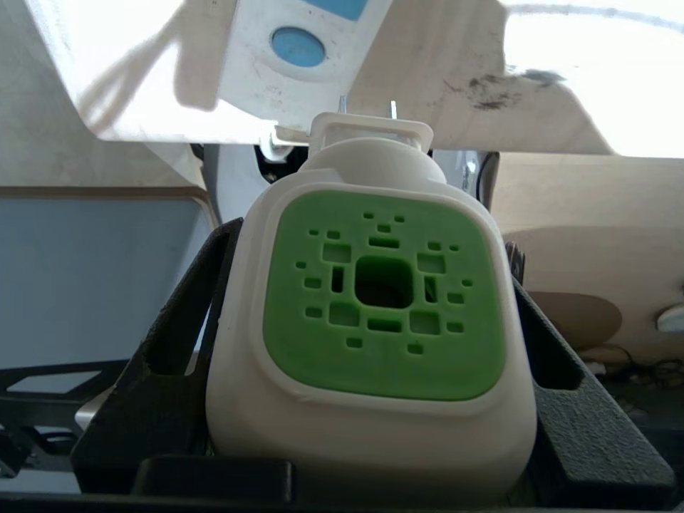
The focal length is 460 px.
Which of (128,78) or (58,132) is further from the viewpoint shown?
(58,132)

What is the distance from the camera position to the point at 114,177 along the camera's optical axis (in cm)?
134.2

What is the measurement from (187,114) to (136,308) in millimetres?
954

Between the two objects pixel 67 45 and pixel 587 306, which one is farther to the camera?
pixel 587 306

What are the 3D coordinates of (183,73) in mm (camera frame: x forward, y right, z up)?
(240, -86, 98)

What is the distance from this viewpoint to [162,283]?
1150mm

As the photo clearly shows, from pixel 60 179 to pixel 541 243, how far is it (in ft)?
4.468

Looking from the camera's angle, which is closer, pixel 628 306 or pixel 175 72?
pixel 175 72

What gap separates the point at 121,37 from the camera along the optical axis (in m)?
0.226

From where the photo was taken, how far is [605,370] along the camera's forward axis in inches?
54.94

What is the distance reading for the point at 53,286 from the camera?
110.4cm

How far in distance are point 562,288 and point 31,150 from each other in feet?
4.969

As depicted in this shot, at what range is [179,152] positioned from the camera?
126.2 cm

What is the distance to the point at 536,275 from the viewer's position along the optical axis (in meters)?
1.197

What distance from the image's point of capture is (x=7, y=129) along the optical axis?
121.2 centimetres

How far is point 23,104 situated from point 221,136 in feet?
4.069

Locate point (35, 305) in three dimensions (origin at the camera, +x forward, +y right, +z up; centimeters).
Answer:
(106.0, -74.7, -11.8)

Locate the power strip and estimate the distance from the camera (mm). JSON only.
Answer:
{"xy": [299, 58], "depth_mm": 232}
